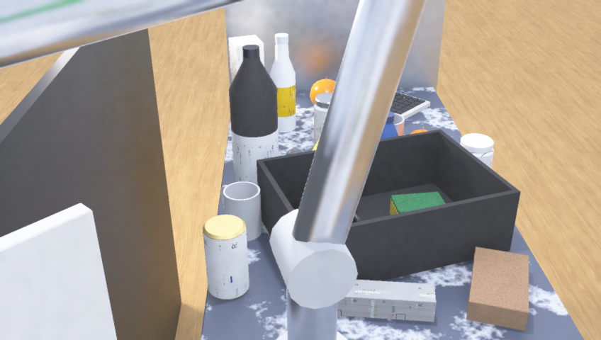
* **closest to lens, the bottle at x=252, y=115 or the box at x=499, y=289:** the box
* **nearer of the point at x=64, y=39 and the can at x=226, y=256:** the point at x=64, y=39
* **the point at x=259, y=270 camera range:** 109 centimeters
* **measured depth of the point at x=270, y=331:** 96 centimeters
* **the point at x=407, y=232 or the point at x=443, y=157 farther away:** the point at x=443, y=157
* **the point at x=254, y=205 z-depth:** 113 centimeters
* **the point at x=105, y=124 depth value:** 126 centimeters
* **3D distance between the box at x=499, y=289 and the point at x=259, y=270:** 39 centimeters
